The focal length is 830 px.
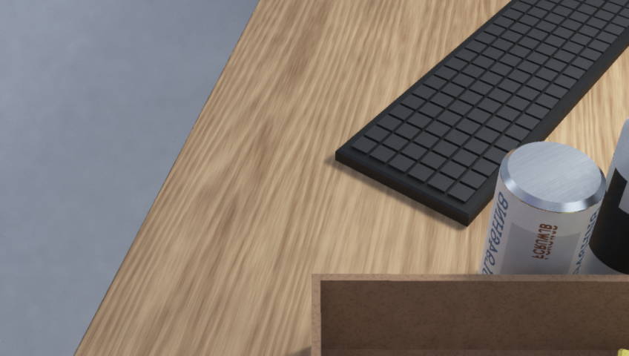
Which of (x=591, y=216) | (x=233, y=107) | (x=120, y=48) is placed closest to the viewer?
(x=591, y=216)

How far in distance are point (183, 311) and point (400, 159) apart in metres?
0.22

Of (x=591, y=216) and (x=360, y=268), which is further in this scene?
(x=360, y=268)

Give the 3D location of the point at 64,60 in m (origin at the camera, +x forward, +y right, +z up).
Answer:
(1.921, -0.577, 0.272)

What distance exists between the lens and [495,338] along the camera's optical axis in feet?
1.83

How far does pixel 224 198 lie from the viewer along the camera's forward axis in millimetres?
680

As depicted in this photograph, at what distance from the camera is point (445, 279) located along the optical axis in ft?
1.70

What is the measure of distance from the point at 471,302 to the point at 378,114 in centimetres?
25.3

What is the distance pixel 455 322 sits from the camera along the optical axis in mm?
547

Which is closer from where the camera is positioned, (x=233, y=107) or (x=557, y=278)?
(x=557, y=278)

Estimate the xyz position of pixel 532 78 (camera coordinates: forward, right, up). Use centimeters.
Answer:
(77.6, 20.3, 9.3)

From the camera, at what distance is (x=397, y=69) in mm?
816

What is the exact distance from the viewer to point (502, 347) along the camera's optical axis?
22.25 inches

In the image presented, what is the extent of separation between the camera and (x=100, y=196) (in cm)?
158.6

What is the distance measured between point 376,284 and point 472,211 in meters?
0.16

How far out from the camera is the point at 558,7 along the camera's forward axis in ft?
2.85

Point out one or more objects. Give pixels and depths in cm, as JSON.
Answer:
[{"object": "can", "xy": [542, 211], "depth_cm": 50.5}, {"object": "keyboard", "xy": [489, 101], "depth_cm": 75.0}]

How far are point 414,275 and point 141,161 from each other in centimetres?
121.6
